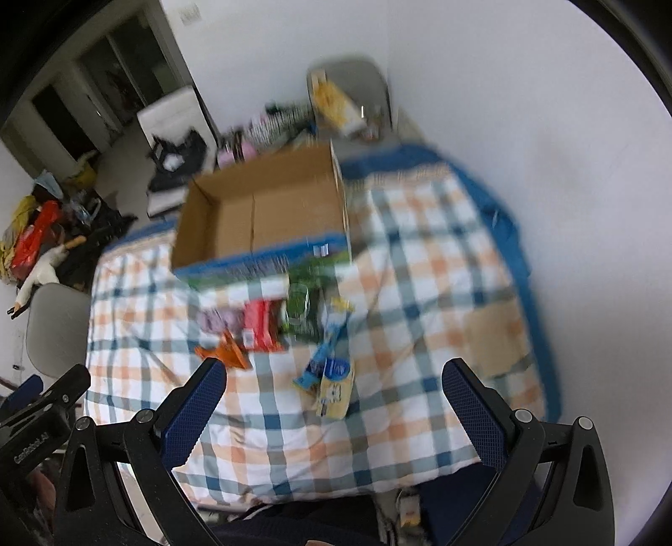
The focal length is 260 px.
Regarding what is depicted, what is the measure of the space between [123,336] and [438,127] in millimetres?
1175

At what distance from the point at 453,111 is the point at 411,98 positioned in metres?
0.386

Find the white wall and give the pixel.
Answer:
(566, 147)

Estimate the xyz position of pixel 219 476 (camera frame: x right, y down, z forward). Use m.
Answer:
(-0.226, 0.374, 0.366)

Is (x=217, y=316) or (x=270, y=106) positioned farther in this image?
(x=270, y=106)

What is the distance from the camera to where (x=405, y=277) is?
0.498 m

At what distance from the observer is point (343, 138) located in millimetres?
1159

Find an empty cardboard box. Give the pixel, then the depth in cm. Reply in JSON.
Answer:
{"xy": [261, 214], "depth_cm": 59.1}

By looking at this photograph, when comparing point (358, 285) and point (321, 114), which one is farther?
point (321, 114)

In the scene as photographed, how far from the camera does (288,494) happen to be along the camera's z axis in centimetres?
35.8

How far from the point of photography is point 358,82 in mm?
1053

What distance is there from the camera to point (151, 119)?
0.978 metres

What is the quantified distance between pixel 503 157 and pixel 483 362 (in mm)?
470

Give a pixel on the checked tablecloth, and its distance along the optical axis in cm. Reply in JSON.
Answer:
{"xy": [420, 294], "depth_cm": 48.6}

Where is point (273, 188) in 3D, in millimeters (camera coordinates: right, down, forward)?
(-155, -247, 617)

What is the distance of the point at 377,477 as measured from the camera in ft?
1.183

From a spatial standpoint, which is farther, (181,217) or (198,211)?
(198,211)

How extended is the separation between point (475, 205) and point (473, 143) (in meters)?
0.238

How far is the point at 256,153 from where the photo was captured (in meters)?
1.152

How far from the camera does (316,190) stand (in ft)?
1.966
